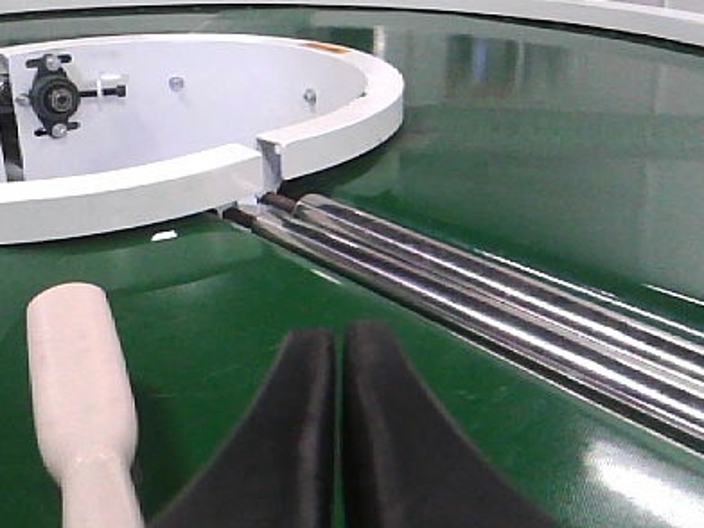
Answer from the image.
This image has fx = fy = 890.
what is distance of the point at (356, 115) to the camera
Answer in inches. 30.6 in
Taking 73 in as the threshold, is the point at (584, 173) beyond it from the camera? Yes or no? No
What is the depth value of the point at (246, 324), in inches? 20.6 in
